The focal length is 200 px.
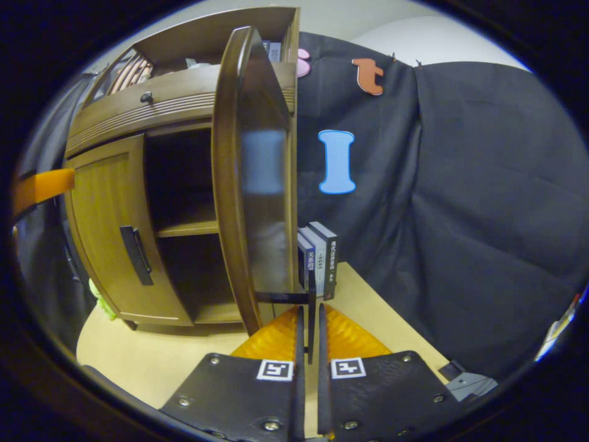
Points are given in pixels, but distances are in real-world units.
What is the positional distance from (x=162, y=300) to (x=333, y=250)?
0.490m

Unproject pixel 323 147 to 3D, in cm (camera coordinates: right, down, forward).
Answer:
(11.3, -33.6, 73.0)

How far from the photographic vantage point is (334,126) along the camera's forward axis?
71.0 centimetres

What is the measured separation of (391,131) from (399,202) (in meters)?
0.382

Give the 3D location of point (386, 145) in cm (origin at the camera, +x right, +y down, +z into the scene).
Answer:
(40.0, -38.6, 74.5)

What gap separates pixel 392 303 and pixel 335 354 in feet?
3.908

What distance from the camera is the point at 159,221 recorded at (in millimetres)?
368

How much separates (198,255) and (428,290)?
104.1cm

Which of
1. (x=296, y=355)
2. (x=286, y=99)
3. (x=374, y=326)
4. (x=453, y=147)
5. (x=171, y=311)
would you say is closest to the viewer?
(x=296, y=355)

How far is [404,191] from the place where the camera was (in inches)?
31.99

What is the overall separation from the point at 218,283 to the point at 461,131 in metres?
1.129

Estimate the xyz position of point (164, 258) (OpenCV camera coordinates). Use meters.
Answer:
(-0.266, 0.082, 0.330)

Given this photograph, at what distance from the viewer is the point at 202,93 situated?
0.799ft

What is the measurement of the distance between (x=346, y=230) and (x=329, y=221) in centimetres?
9.3

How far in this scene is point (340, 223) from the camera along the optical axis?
844 mm

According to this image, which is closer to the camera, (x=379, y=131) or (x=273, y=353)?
(x=273, y=353)

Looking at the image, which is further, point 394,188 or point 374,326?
point 394,188

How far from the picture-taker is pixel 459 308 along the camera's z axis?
54.5cm

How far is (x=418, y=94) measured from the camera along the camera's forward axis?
65.6cm

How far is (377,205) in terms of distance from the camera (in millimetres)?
830

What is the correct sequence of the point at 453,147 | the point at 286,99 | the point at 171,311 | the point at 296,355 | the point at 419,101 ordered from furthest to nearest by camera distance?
1. the point at 419,101
2. the point at 453,147
3. the point at 171,311
4. the point at 286,99
5. the point at 296,355

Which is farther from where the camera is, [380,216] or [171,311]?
[380,216]

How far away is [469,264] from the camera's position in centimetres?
53.2
